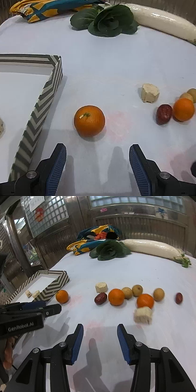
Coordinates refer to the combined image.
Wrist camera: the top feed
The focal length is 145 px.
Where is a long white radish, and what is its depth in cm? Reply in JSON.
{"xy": [164, 20], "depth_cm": 32.1}
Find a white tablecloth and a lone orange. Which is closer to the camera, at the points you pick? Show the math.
White tablecloth: at (122, 61), depth ≈ 24.0 cm
Lone orange: at (89, 121), depth ≈ 13.7 cm
Compare the depths: 13.7 < 24.0
Answer: lone orange
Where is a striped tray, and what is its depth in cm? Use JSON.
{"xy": [43, 101], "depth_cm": 14.5}
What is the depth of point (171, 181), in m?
0.07
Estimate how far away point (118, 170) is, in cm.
13.8
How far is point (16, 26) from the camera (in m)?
0.32
